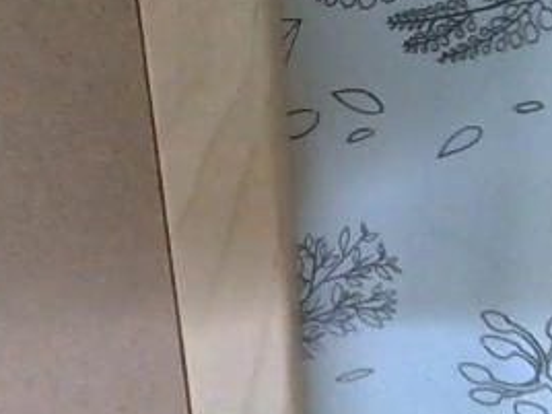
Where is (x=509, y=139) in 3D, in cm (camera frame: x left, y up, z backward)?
(-3.0, 0.9, -11.2)

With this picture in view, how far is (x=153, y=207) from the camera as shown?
0.117m

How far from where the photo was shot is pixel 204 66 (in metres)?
0.106

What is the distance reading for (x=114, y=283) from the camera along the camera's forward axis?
12.0 cm

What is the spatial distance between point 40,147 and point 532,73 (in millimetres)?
66

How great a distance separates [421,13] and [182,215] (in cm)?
4.0

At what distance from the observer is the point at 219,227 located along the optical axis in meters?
0.113

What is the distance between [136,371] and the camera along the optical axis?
125 millimetres

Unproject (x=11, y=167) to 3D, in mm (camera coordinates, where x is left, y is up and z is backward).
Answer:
(39, 6, -115)

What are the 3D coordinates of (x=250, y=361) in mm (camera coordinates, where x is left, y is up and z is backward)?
(4, -23, -119)

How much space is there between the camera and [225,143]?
10.9 centimetres

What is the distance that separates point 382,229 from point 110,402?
0.168 feet

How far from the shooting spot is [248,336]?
0.118m

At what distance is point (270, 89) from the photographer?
0.354 ft

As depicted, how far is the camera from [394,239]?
118 millimetres

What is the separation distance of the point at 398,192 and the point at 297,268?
1.8 centimetres

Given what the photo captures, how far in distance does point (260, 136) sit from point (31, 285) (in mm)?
43

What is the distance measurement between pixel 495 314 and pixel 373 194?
2.5 centimetres
